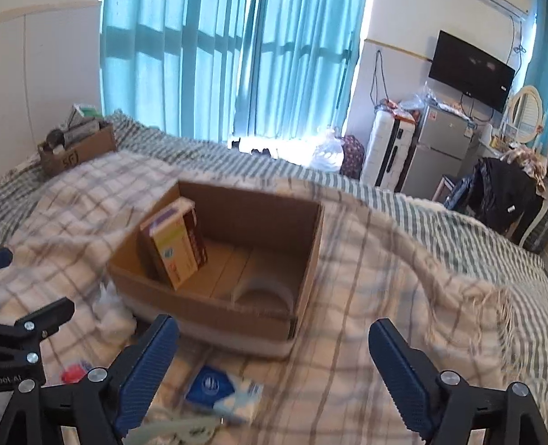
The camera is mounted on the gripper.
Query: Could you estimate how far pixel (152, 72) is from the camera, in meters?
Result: 1.124m
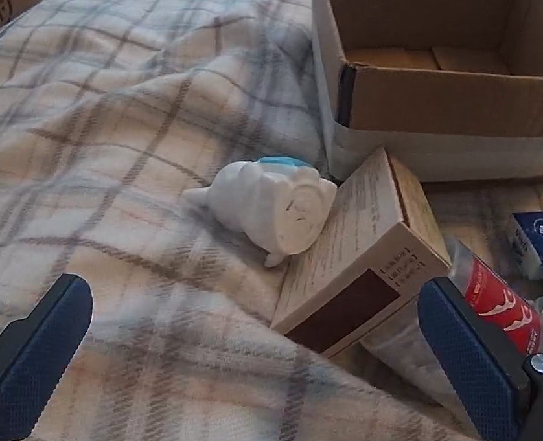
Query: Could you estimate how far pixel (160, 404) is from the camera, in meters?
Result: 0.123m
